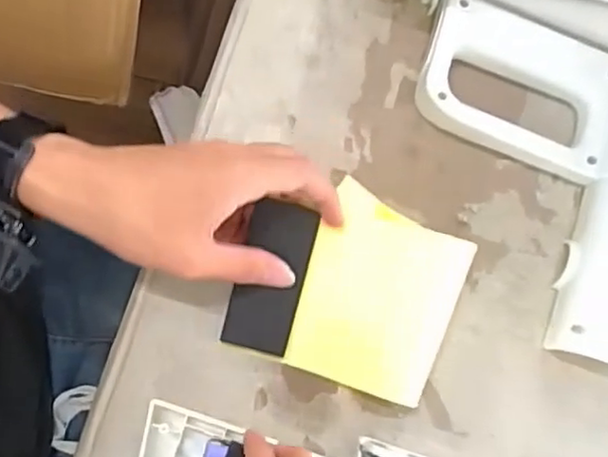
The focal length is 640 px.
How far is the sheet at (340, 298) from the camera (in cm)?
37.8
